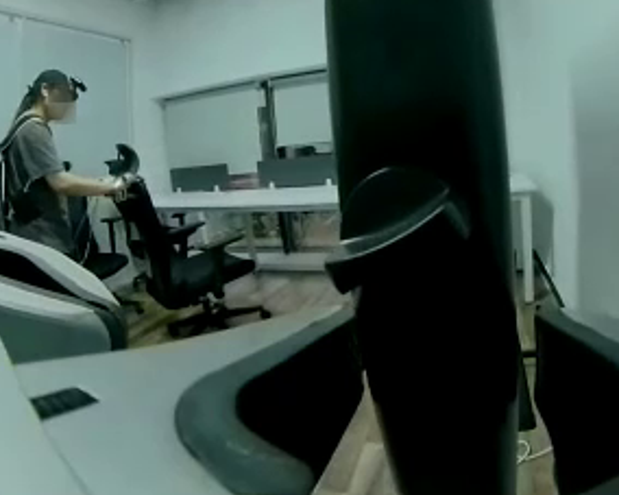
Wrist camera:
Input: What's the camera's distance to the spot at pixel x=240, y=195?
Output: 2.99 m
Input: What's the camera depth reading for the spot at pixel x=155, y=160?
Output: 3.78 m
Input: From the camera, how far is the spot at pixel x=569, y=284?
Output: 1.42 m
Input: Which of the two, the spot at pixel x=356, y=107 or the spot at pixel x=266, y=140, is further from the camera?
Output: The spot at pixel x=266, y=140
